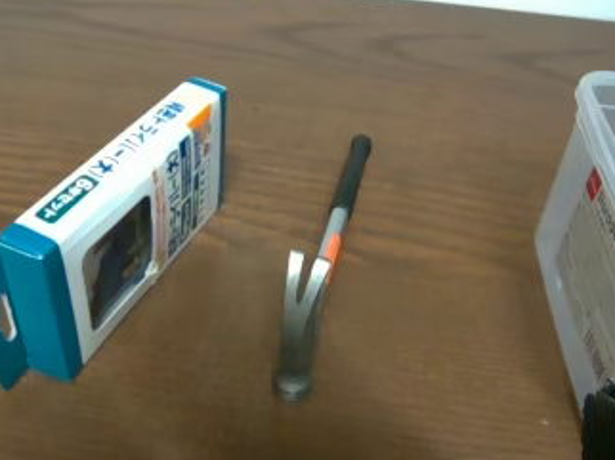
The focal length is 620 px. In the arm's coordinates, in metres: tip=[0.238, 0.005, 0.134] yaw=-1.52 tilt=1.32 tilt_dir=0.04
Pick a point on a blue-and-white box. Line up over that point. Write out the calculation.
Blue-and-white box: pixel (109, 230)
Spot straight below the gripper: below the image
Gap right in the image ≈ -0.060 m
Gap up in the image ≈ 0.127 m
Image right, in the arm's axes = (cos(yaw), sin(yaw)) = (cos(-1.52), sin(-1.52)) = (0.051, -0.999)
Image up, in the arm's axes = (-sin(yaw), cos(yaw)) = (0.999, 0.051)
Move = gap right · image right + gap up · image up = -0.060 · (0.051, -0.999) + 0.127 · (0.999, 0.051) = (0.124, 0.066) m
Target = tip + move = (0.238, 0.005) + (0.124, 0.066) = (0.362, 0.071) m
Distance to move = √(0.124² + 0.066²) = 0.140 m
Lined up already (within 0.02 m)? 0.140 ≥ 0.02, so no
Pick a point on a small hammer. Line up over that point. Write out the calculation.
Small hammer: pixel (318, 270)
Spot straight below the gripper: below the image
Gap right in the image ≈ 0.023 m
Gap up in the image ≈ 0.114 m
Image right, in the arm's axes = (cos(yaw), sin(yaw)) = (cos(-1.52), sin(-1.52)) = (0.051, -0.999)
Image up, in the arm's axes = (-sin(yaw), cos(yaw)) = (0.999, 0.051)
Move = gap right · image right + gap up · image up = 0.023 · (0.051, -0.999) + 0.114 · (0.999, 0.051) = (0.115, -0.017) m
Target = tip + move = (0.238, 0.005) + (0.115, -0.017) = (0.353, -0.012) m
Distance to move = √(0.115² + (-0.017)²) = 0.116 m
Lined up already (within 0.02 m)? 0.116 ≥ 0.02, so no
